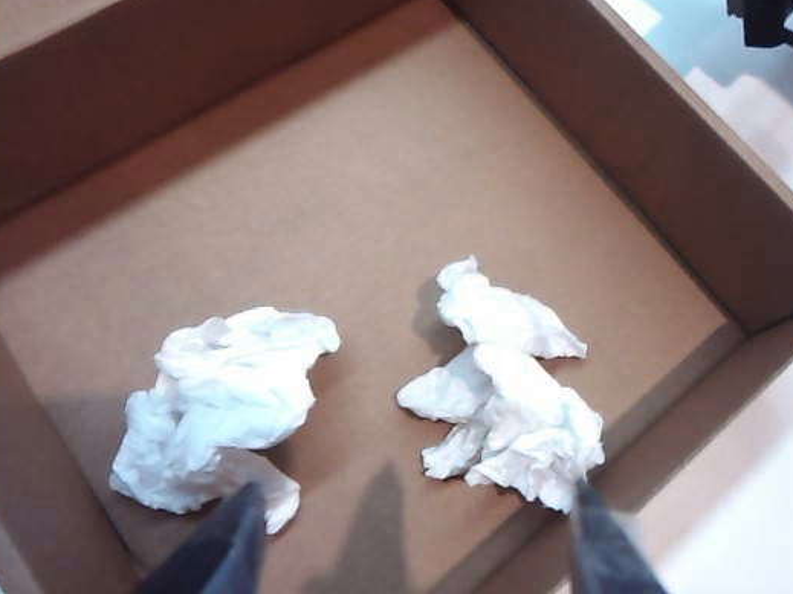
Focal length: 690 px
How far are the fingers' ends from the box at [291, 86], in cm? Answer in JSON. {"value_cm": 19.4}
